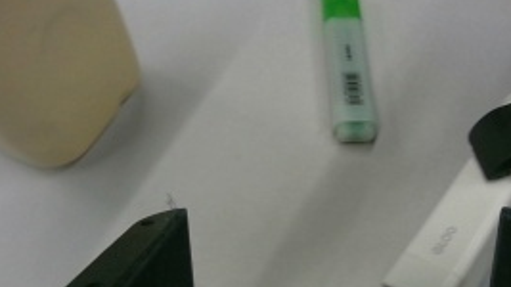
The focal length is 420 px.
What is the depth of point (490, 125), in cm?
13.2
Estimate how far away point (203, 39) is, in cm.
26.4
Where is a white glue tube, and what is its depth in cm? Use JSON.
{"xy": [345, 43], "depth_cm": 24.9}
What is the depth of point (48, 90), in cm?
17.5
